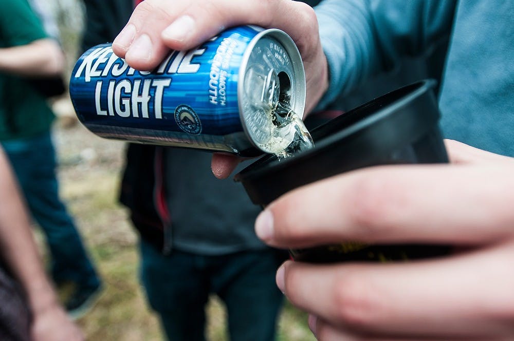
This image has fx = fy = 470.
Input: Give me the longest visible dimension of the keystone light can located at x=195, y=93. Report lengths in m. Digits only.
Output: 0.109
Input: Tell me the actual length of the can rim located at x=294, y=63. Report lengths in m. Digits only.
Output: 0.057
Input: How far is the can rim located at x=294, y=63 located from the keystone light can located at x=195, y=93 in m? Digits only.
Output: 0.057
